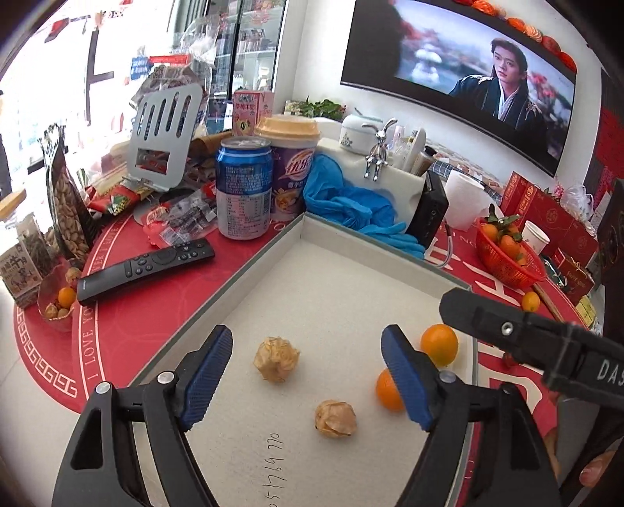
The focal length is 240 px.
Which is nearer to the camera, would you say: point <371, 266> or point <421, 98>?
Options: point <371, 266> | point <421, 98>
point <371, 266>

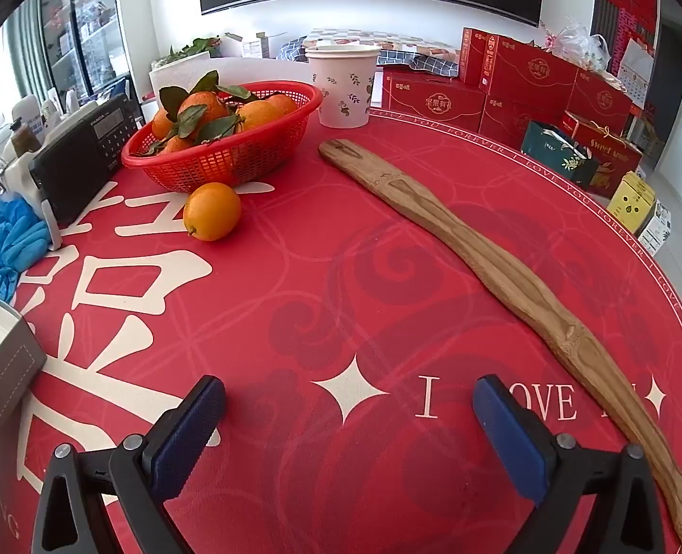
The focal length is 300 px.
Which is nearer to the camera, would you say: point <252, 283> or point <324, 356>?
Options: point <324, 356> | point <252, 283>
point <324, 356>

